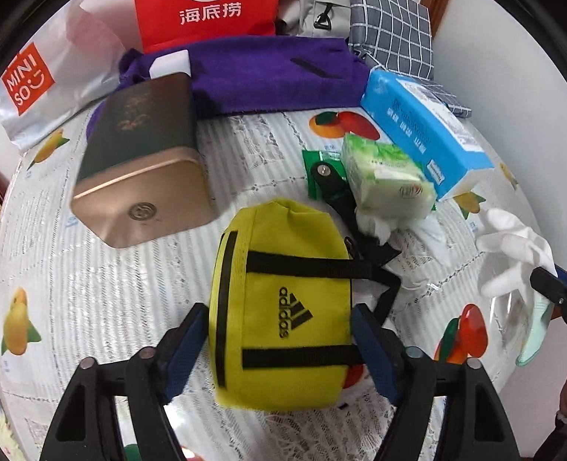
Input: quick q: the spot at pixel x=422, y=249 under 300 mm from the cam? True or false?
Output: true
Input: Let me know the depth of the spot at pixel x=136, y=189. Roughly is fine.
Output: approx. 97 mm
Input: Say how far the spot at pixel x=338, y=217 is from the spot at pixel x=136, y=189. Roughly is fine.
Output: approx. 132 mm
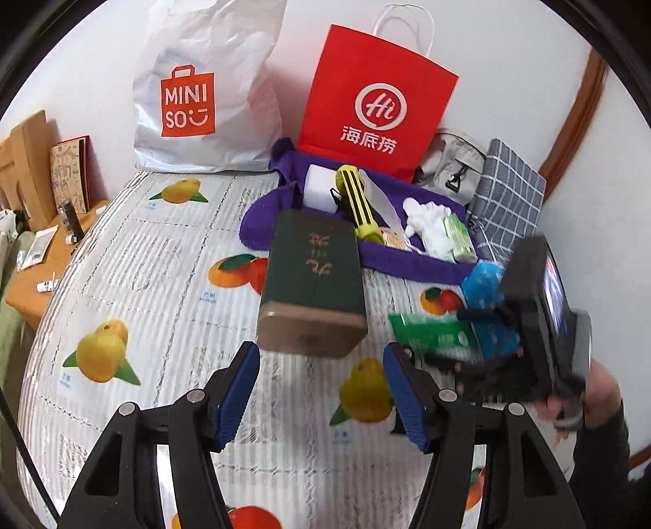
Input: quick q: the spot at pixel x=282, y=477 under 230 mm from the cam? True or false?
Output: true
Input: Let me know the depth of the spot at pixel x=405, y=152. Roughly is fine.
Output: approx. 384 mm
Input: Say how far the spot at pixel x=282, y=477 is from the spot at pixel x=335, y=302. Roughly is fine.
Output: approx. 140 mm
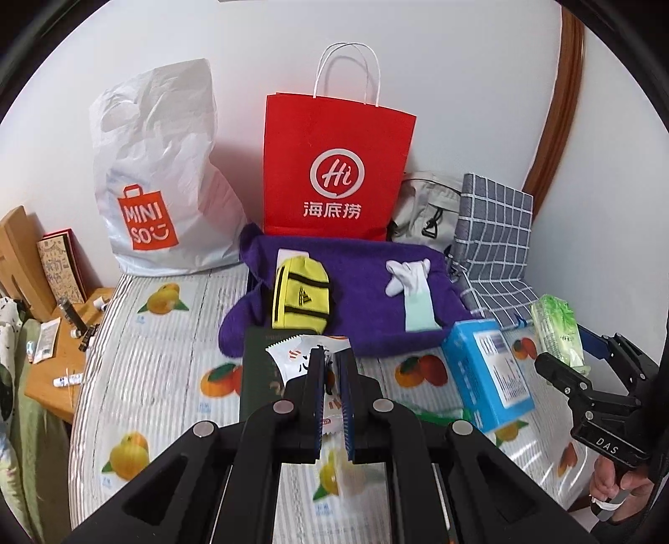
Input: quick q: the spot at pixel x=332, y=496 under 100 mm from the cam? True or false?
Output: false
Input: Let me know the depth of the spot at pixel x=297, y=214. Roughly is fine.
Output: approx. 411 mm
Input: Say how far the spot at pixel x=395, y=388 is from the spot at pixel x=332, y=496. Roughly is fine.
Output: approx. 156 mm
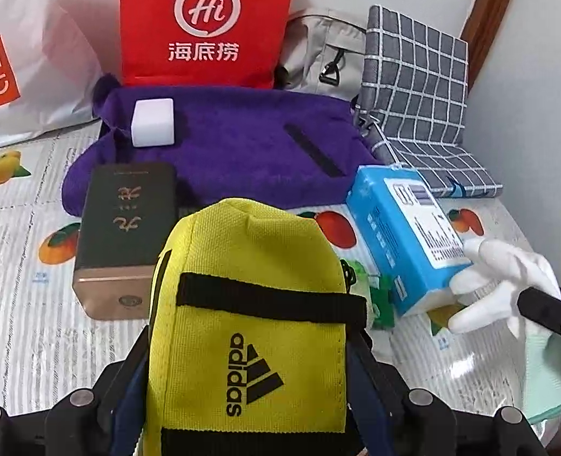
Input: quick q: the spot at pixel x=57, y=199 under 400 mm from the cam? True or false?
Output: true
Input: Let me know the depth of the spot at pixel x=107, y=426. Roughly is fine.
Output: approx. 62 mm
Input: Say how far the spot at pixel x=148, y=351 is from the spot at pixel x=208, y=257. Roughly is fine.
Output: approx. 35 mm
